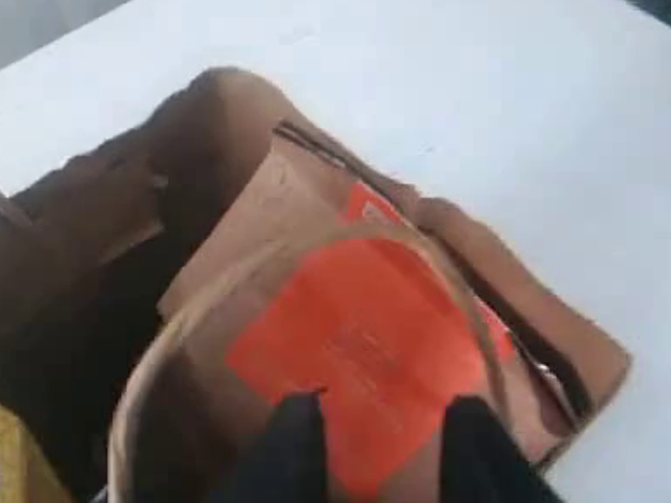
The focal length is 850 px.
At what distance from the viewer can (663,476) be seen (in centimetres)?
46.9

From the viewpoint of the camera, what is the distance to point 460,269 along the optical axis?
0.241 metres

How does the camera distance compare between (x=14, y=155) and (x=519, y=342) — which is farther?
(x=14, y=155)

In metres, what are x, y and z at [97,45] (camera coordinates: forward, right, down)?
(0.660, -0.181, -0.157)

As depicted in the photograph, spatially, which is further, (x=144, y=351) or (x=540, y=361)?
(x=144, y=351)

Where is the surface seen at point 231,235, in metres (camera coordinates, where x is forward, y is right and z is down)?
(0.280, -0.034, -0.005)

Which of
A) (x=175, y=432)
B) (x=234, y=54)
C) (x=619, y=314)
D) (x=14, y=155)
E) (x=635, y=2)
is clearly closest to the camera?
(x=175, y=432)

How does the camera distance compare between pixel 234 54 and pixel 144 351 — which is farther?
pixel 234 54

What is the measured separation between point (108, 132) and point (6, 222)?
39.4cm

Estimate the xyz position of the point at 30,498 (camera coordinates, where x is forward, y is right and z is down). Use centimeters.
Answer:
(16.8, -5.8, 4.7)

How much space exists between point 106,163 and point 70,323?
6.3cm

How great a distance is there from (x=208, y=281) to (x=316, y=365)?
1.78 inches

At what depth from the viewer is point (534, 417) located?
235 mm

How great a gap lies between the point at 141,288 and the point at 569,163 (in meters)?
0.391

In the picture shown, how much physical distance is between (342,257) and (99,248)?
75mm

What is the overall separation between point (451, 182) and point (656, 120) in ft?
0.565

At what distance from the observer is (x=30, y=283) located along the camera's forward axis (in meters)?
0.249

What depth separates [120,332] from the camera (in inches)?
12.10

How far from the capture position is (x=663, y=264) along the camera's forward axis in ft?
1.814

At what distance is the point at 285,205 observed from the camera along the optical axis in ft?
0.892

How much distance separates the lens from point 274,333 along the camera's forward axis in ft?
0.922

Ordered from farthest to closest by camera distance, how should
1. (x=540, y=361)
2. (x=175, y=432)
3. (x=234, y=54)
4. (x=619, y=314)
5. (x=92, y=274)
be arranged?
1. (x=234, y=54)
2. (x=619, y=314)
3. (x=175, y=432)
4. (x=92, y=274)
5. (x=540, y=361)

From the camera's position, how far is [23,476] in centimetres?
16.7
